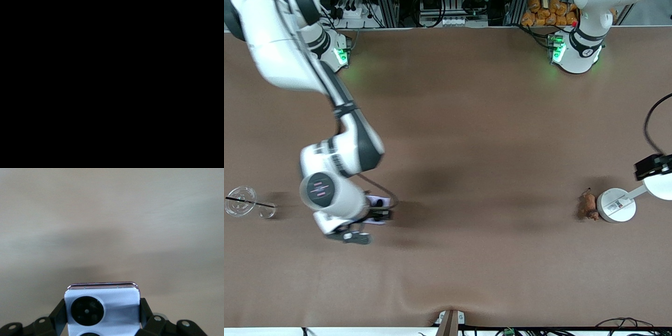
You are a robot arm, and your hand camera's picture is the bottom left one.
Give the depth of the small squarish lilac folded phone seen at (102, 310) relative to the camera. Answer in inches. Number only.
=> 5.1
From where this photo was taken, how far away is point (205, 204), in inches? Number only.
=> 9.5
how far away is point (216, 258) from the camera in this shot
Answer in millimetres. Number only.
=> 259
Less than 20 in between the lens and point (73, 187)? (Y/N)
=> Y
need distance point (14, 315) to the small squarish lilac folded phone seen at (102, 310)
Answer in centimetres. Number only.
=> 28.0
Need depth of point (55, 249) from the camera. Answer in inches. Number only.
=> 10.5
